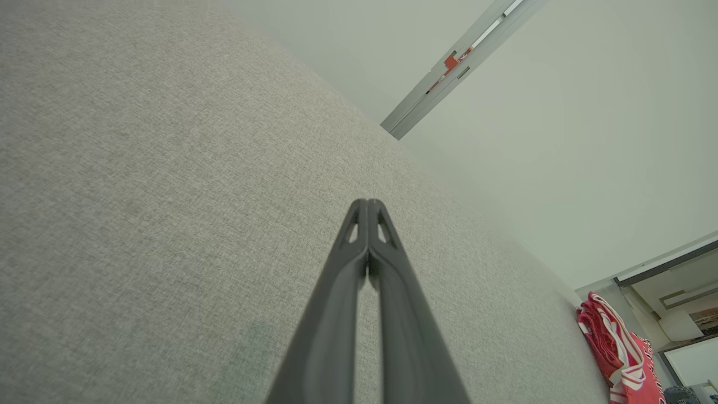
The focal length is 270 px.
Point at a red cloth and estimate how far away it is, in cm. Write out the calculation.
Location: (621, 351)
Edge pixels: (596, 360), (645, 340)
Size in pixels = √((645 - 596)² + (360 - 340)²) = 53 px
Actual size ≈ 8.5 cm
Depth = focal length · actual size / size in pixels = 270 · 8.5 / 53 = 43.3 cm
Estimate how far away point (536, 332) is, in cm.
34.5
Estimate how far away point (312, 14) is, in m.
0.628
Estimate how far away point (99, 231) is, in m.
0.134
